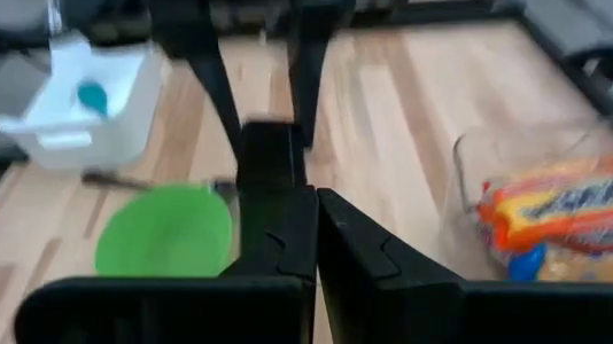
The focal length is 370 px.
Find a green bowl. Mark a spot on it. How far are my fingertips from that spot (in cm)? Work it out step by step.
Where the fingertips would meet: at (318, 201), depth ~ 10.9 cm
Green bowl: at (165, 236), depth ~ 37.1 cm
Forward = object depth - fingertip depth = 37.1 - 10.9 = 26.2 cm
Right of the fingertips ~ -12.7 cm
Down from the fingertips ~ 8.0 cm
Straight-line distance = sqrt(forward**2 + right**2 + down**2) = sqrt(26.2**2 + (-12.7)**2 + 8.0**2) = 30.2 cm
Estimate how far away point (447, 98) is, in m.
0.495
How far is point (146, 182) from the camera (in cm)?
42.8
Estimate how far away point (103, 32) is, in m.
0.195
